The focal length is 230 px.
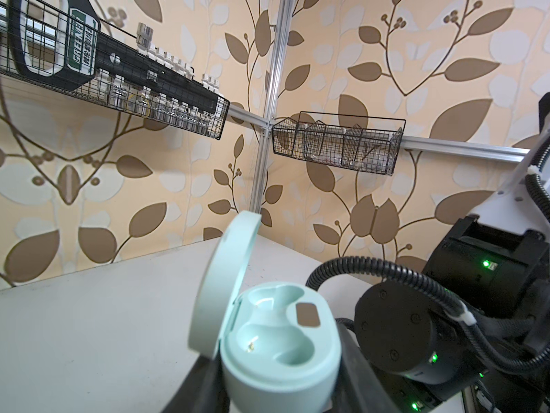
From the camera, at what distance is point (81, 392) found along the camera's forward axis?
0.284 m

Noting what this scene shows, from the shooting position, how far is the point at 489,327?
0.152 meters

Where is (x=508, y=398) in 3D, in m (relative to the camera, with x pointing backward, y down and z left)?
(-0.323, 0.261, -0.340)

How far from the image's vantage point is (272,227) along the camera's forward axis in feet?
3.174

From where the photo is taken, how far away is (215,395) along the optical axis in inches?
2.71

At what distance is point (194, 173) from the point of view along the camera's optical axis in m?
0.723

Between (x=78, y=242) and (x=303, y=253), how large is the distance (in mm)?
667

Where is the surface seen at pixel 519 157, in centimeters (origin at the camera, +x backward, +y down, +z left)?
(-52.1, -10.8, -57.3)

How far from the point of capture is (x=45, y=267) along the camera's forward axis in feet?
1.586

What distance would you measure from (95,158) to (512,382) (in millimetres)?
827

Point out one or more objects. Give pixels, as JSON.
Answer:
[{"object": "mint charging case", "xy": [273, 340]}]

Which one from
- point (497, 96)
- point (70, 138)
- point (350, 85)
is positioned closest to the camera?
point (70, 138)

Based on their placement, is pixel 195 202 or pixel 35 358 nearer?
pixel 35 358

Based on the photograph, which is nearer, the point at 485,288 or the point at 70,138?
the point at 485,288

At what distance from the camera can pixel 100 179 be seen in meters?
0.525

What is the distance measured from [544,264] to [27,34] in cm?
58.3

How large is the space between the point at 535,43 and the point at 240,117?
0.782 metres

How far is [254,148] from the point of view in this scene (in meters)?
0.922
